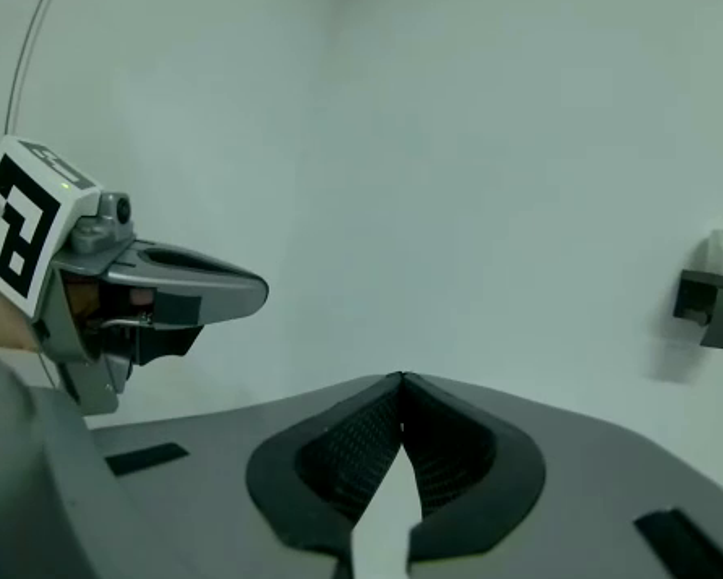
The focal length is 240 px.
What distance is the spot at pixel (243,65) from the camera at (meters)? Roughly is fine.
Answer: It's roughly 0.48 m from the lens.
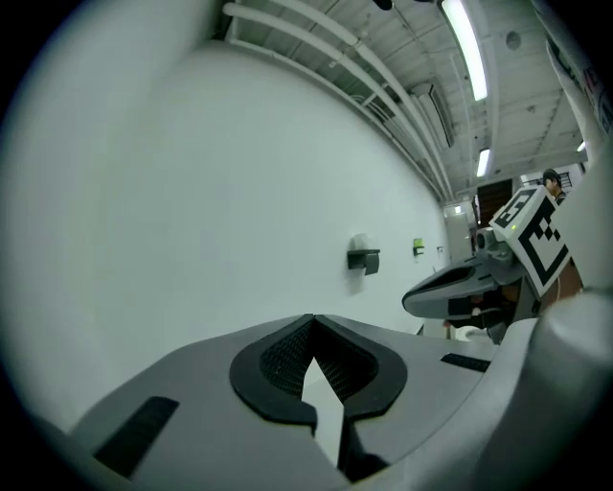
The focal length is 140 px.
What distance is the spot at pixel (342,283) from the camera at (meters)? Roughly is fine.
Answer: It's roughly 0.72 m from the lens.
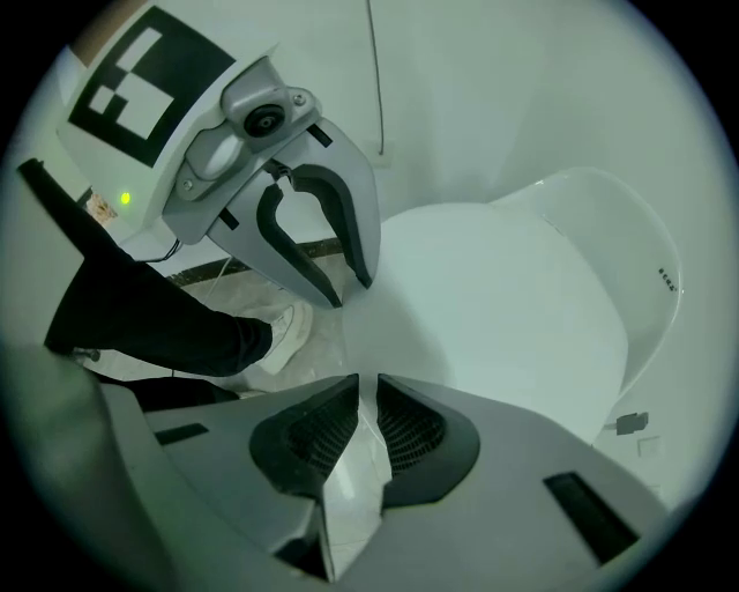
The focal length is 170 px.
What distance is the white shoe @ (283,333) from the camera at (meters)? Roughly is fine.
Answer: It's roughly 0.51 m from the lens.
